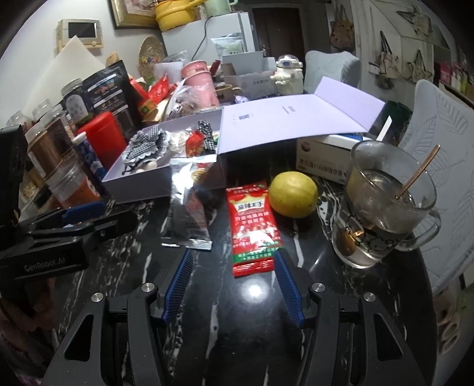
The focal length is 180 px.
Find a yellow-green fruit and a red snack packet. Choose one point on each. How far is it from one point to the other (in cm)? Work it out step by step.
Yellow-green fruit: pixel (292, 191), depth ≈ 18.7 cm
Red snack packet: pixel (255, 235), depth ≈ 20.2 cm
Offset in the image plane ≈ 6.1 cm
Depth offset = 20.2 − 18.7 = 1.5 cm
Total distance = √(offset in the image plane² + depth offset²) = √(6.1² + 1.5²) = 6.3 cm
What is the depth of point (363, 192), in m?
0.11
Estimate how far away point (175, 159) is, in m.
0.25
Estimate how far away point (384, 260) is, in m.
0.15
